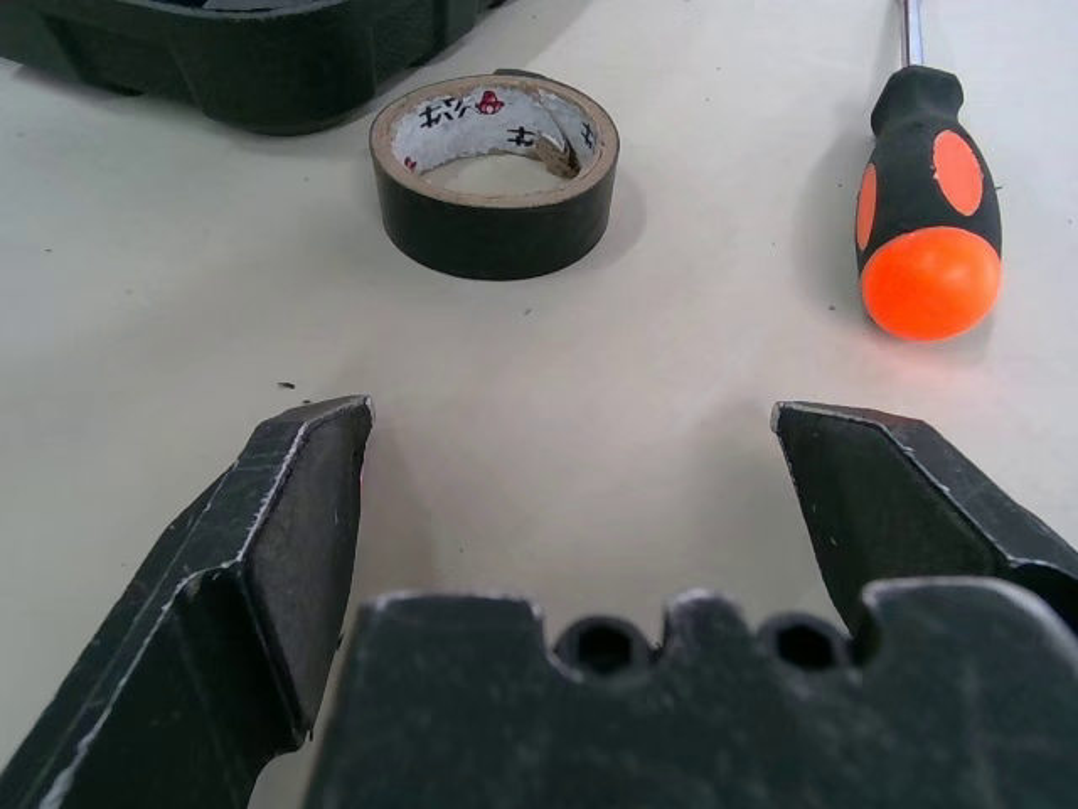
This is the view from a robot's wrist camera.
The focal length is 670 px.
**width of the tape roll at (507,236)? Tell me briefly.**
Something like 1.9 in.

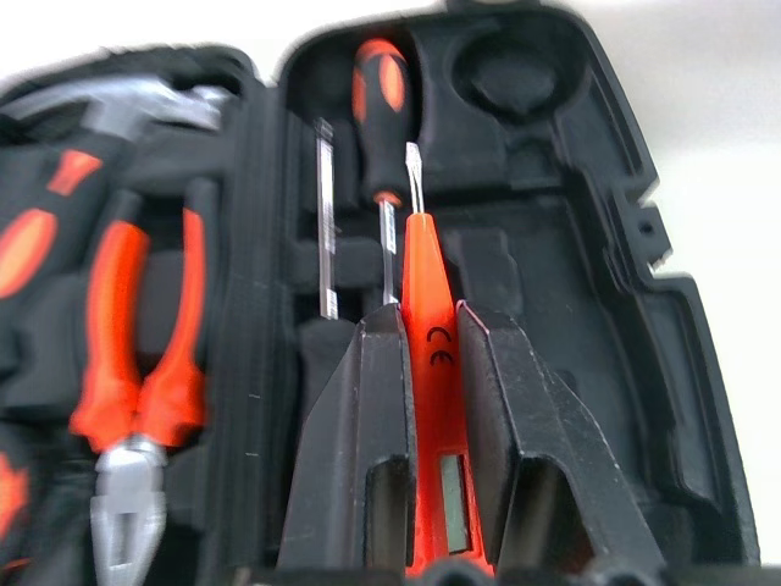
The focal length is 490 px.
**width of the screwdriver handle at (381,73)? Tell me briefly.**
Something like 0.9 in.

